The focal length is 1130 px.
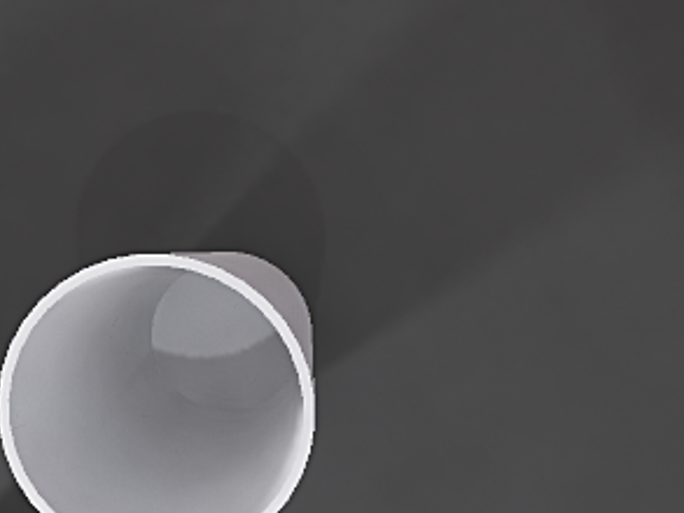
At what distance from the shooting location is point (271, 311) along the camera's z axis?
0.31m

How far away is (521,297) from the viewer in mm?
411

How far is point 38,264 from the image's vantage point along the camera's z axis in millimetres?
426

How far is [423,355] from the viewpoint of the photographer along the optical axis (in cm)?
41.7

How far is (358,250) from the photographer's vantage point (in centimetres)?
41.4

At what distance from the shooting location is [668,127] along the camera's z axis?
1.306ft

